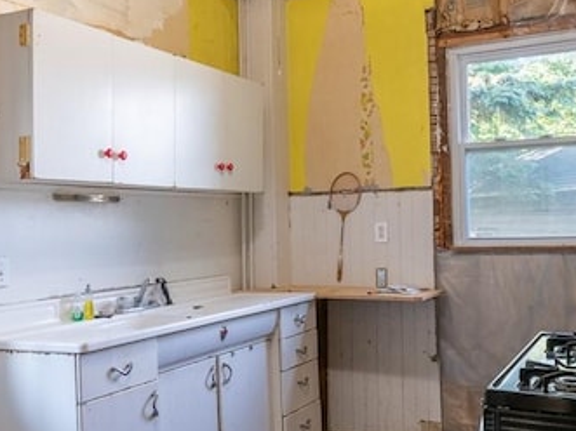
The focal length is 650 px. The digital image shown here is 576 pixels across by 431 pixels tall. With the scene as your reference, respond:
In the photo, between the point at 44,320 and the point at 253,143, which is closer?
the point at 44,320

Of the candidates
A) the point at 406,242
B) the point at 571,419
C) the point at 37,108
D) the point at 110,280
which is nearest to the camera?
the point at 571,419

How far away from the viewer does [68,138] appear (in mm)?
2602

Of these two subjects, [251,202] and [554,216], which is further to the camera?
[251,202]

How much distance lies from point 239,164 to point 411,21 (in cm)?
131

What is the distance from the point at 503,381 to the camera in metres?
1.49

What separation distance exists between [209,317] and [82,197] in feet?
2.66

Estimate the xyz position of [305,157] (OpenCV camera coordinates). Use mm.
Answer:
(116, -363, 4088)

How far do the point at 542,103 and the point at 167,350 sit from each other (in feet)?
7.63

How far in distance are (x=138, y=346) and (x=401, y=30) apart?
7.90 feet

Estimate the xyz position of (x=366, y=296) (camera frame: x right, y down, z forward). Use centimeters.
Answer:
(42, 44, 343)

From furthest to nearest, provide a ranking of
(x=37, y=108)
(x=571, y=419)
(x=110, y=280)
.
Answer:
(x=110, y=280), (x=37, y=108), (x=571, y=419)

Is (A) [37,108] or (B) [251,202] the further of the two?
(B) [251,202]

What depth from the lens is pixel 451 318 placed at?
3.59 meters

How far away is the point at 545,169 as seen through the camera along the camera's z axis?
11.1 feet

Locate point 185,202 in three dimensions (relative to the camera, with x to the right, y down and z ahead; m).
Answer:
(-0.56, -0.07, 3.64)

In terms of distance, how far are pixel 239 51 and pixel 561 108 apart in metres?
1.99

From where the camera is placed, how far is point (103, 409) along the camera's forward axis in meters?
2.27

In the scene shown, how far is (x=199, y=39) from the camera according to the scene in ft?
12.6

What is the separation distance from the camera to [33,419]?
7.49ft

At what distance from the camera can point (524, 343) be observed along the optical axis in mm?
3375

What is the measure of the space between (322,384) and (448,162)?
157 centimetres

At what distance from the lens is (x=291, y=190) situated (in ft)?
13.5
